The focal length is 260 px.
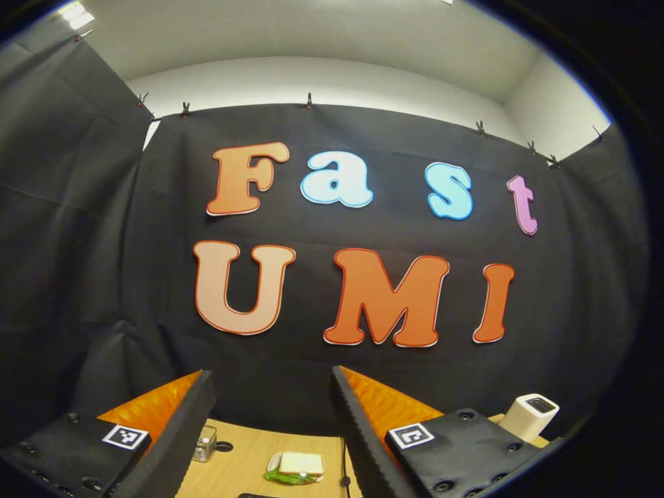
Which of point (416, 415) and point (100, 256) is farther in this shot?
point (100, 256)

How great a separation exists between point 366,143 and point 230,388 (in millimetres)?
1115

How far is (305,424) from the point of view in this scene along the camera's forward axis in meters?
0.68

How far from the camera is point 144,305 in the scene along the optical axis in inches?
27.17

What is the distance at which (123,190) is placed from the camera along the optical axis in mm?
639

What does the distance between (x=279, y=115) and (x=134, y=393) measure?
137.5 cm

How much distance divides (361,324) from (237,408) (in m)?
0.56

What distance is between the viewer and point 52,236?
13.21 inches

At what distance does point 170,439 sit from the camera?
0.05 meters

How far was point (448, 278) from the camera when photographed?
76.9 centimetres

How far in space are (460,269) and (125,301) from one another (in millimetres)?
1154

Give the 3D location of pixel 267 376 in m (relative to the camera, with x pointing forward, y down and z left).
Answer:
(0.718, 0.483, 0.191)

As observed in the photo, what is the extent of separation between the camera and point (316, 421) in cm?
68.8

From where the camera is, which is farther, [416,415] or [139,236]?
[139,236]

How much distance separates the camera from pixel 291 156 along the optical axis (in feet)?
2.73

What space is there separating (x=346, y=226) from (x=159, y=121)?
960 millimetres

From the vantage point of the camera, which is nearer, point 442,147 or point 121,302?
point 121,302

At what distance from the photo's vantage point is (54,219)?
1.107ft

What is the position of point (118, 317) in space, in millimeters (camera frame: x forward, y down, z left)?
(595, 268, 706)

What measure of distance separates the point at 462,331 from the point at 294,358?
0.57m

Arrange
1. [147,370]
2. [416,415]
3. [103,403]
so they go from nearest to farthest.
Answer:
1. [416,415]
2. [103,403]
3. [147,370]

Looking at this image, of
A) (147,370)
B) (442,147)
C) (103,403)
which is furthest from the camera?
(442,147)

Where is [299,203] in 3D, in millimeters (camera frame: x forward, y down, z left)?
(799, -168, 100)
